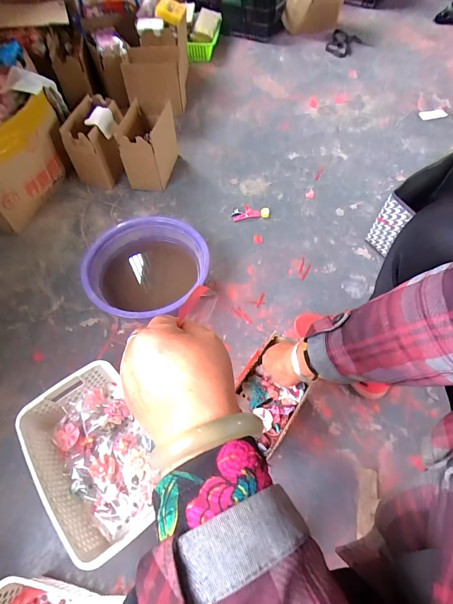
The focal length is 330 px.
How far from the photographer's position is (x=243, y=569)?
152mm

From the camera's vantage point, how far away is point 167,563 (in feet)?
0.516

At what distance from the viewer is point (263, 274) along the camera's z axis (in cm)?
88.9

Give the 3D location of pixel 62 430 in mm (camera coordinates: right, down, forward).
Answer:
(-324, 254, 652)

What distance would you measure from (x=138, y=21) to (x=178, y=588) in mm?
1704

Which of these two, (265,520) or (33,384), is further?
(33,384)

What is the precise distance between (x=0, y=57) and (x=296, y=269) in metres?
1.212

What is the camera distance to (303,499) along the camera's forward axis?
2.053ft

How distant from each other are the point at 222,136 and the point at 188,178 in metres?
0.242

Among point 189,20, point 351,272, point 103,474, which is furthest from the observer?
point 189,20

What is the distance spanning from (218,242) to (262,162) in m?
0.390

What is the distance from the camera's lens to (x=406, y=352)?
33.8 centimetres

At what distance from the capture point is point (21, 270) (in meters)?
0.931

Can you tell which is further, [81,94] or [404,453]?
[81,94]

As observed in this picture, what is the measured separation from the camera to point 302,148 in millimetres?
1173

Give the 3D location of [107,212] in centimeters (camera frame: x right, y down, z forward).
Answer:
(-37.7, -28.3, 104.2)

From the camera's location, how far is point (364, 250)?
0.921 metres

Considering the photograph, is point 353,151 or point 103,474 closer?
point 103,474

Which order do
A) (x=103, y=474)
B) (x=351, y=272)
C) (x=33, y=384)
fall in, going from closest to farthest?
(x=103, y=474) → (x=33, y=384) → (x=351, y=272)

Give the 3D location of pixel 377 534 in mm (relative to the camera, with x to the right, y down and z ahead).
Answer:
(148, 228, 324)

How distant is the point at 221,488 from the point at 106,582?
22.89 inches

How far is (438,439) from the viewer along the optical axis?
0.287 metres

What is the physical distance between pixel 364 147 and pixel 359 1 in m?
1.238
